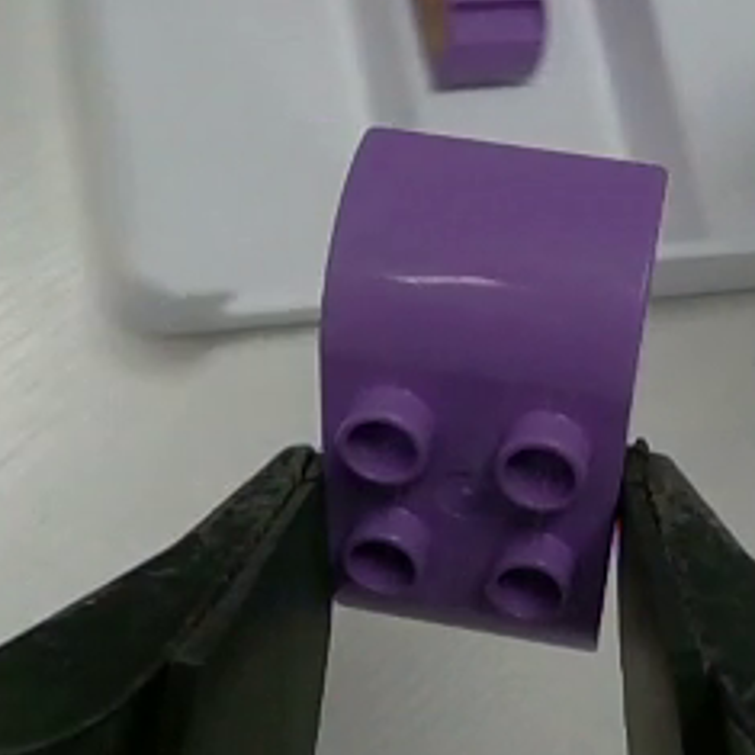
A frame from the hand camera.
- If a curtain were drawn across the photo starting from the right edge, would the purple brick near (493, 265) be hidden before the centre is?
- Yes.
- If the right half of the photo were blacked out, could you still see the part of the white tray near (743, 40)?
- No.
